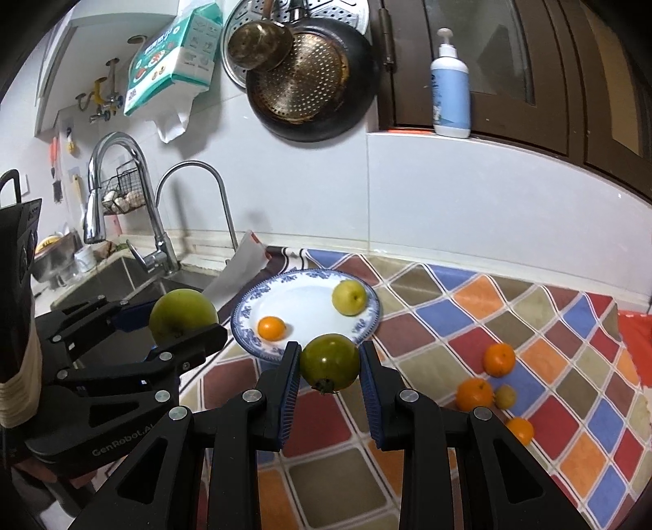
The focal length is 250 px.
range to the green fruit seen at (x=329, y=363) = 0.10 m.
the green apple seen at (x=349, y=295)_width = 0.05 m.
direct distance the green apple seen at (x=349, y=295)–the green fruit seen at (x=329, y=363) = 0.24 m.
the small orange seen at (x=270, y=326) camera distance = 0.32 m.
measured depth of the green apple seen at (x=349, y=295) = 0.34 m.
